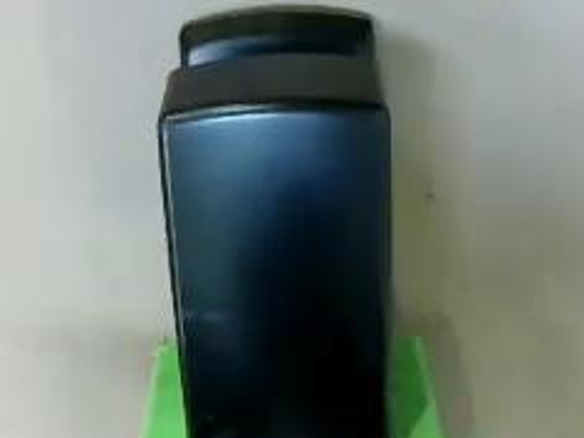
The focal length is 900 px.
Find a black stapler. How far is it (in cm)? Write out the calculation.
Pixel: (278, 285)
Opposite edges: (178, 354), (386, 352)
Span in the image = √((386 − 178)² + (354 − 352)²) = 208 px
Real span ≈ 2.6 cm
Distance = focal length × real span ÷ span in the image = 900 × 2.6 ÷ 208 = 11.2 cm
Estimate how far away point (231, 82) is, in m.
0.109
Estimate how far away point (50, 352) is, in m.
0.179
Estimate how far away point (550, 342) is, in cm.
15.8
